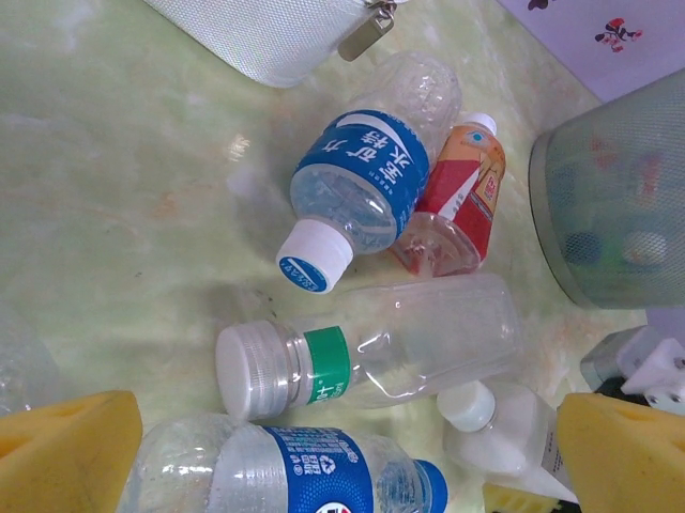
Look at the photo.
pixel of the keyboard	keyboard not visible
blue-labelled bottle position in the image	<290, 476>
